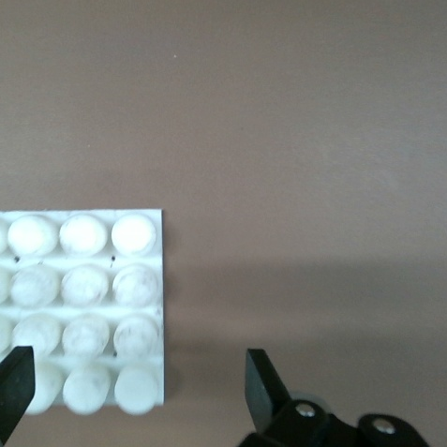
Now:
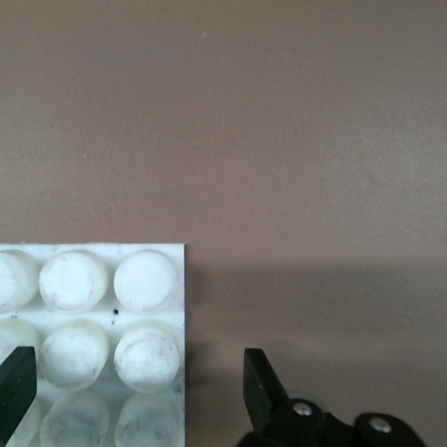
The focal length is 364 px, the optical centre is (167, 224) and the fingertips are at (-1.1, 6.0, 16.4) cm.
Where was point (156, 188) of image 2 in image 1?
[141, 169]
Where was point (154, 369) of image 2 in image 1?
[139, 294]
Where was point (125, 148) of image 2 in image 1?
[118, 140]
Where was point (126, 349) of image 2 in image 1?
[121, 280]
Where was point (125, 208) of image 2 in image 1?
[118, 184]
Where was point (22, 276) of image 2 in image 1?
[47, 232]
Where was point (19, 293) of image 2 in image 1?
[45, 244]
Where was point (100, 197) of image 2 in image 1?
[101, 176]
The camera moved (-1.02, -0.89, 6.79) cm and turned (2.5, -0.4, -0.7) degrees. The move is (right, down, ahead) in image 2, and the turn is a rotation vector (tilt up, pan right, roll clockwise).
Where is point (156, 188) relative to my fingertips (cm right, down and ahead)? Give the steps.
In image 1: (141, 169)
Lens distortion: small
Without the rotation = (141, 169) rotated by (-2.5, 0.4, 0.7) degrees = (144, 185)
Shift in x = 144 - 156 = -12 px
Pixels from centre = 144 - 167 = -23 px
Depth = (focal length * move right - pixels from centre * move ahead) / shift = (364 * (-1.02) - (-23) * 6.79) / (-12) = (-371.28 - (-156.17)) / (-12) = -215.11 / (-12) = 17.9 cm
Right of the camera = (x - centre x) * depth / focal length = (156 - 167) * 17.9 / 364 = -0.5 cm
Down from the camera = (y - centre y) * depth / focal length = (188 - 224) * 17.9 / 364 = -1.8 cm
Offset = (right, down, depth) - fingertips = (-0.5, -1.8, 17.9) - (-1.1, 6.0, 16.4) = (0.6, -7.8, 1.5) cm
Between the fingers? no
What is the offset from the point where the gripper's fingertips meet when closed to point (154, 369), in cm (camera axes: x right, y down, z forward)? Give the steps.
In image 1: (139, 294)
Lens distortion: small
Without the rotation = (139, 294) rotated by (-2.5, 0.4, 0.7) degrees = (140, 310)
Shift in y = 310 - 369 = -59 px
Pixels from centre = 310 - 224 = 86 px
Depth = (focal length * move down - pixels from centre * move ahead) / shift = (364 * (-0.89) - 86 * 6.79) / (-59) = (-323.96 - 583.94) / (-59) = -907.9 / (-59) = 15.4 cm
Right of the camera = (x - centre x) * depth / focal length = (154 - 167) * 15.4 / 364 = -0.6 cm
Down from the camera = (y - centre y) * depth / focal length = (369 - 224) * 15.4 / 364 = 6.1 cm
Offset = (right, down, depth) - fingertips = (-0.6, 6.1, 15.4) - (-1.1, 6.0, 16.4) = (0.5, 0.1, -1.0) cm
Between the fingers? yes
